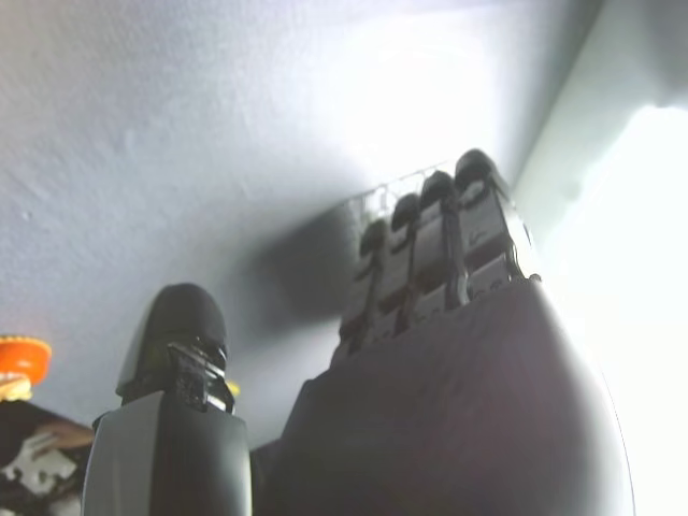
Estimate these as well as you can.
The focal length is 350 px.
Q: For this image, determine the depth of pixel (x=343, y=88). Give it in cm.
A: 24 cm
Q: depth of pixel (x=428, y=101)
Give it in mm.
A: 277 mm
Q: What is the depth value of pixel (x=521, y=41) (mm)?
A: 275 mm
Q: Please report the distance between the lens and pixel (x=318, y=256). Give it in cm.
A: 36 cm
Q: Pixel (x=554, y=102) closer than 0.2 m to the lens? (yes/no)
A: No
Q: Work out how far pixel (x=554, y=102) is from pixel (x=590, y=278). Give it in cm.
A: 19 cm
